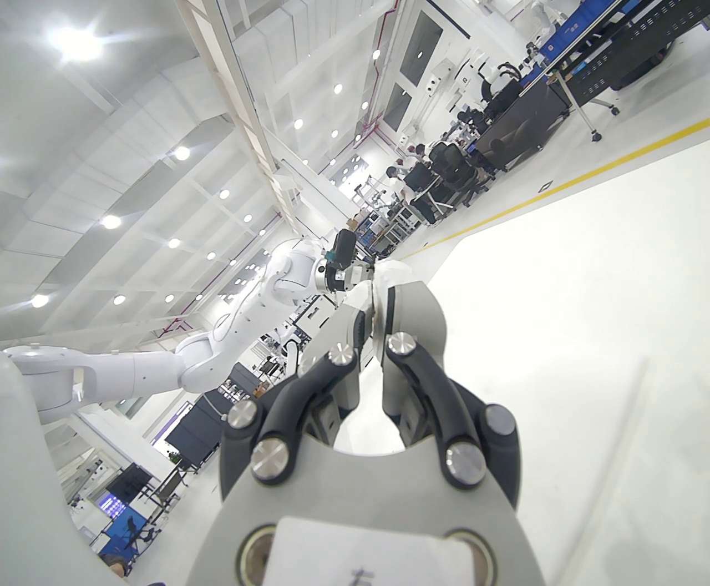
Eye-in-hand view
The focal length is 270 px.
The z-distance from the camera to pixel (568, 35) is 1.57 meters.
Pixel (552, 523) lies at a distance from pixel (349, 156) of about 6.86 meters.
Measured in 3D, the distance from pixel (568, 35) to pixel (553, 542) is 2.52 meters.
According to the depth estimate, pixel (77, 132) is 2.37 meters from the camera.
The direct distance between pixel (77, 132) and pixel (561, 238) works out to 3.91 meters.
